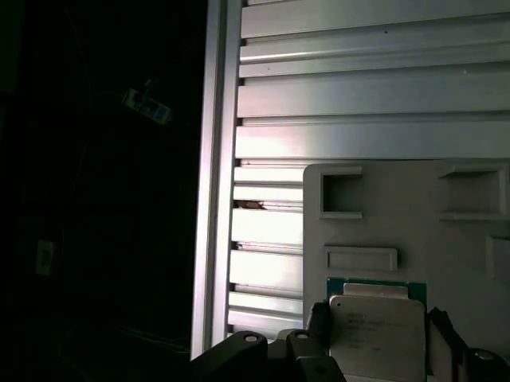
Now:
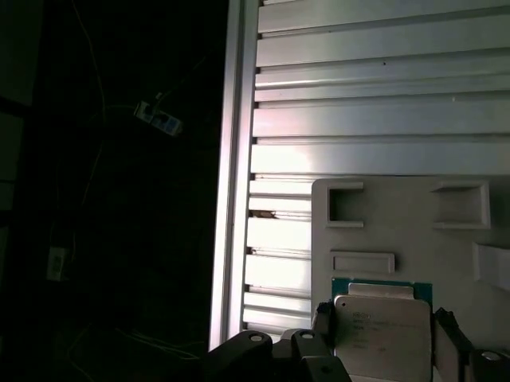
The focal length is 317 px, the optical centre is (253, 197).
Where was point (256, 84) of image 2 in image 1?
[242, 58]
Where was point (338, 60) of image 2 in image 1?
[333, 28]
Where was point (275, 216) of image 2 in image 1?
[263, 207]
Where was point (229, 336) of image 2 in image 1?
[213, 340]
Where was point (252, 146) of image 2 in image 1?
[236, 127]
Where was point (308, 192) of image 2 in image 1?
[300, 179]
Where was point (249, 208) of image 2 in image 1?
[233, 197]
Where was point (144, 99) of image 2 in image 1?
[132, 86]
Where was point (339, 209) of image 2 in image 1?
[335, 199]
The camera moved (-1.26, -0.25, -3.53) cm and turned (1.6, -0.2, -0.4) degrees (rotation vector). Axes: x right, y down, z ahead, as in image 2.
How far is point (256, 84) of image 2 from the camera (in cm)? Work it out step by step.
Same point in image 1: (242, 58)
Lens distortion: small
With the camera's turn undone = (242, 58) rotated by (-1.6, 0.2, 0.4) degrees = (244, 68)
Shift in y = 68 − 84 = -16 px
Pixels from centre = 68 − 197 = -129 px
Depth = (focal length × move down − pixels from centre × move ahead) / shift = (317 × (-0.25) − (-129) × (-3.53)) / (-16) = (-79.25 − 455.37) / (-16) = -534.62 / (-16) = 33.4 cm
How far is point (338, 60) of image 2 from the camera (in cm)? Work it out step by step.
Same point in image 1: (333, 28)
Lens distortion: small
With the camera's turn undone = (333, 28) rotated by (-1.6, 0.2, 0.4) degrees = (334, 40)
Shift in y = 40 − 60 = -20 px
Pixels from centre = 40 − 197 = -157 px
Depth = (focal length × move down − pixels from centre × move ahead) / shift = (317 × (-0.25) − (-157) × (-3.53)) / (-20) = (-79.25 − 554.21) / (-20) = -633.46 / (-20) = 31.7 cm
